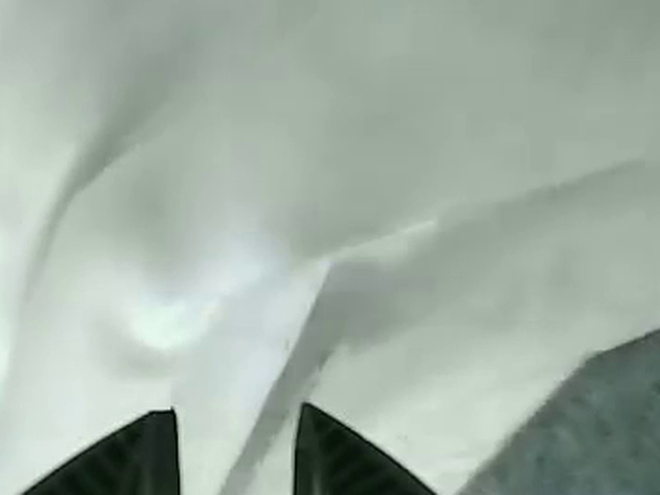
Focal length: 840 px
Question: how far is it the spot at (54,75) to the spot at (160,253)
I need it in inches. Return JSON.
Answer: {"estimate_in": 1.6}

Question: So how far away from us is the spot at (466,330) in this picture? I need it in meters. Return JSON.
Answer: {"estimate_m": 0.179}

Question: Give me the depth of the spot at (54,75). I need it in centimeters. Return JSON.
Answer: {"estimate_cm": 16.5}

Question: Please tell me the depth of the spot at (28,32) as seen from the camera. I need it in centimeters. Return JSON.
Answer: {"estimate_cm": 16.2}

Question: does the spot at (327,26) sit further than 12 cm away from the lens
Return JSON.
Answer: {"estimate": true}

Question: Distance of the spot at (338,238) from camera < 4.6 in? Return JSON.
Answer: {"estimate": false}

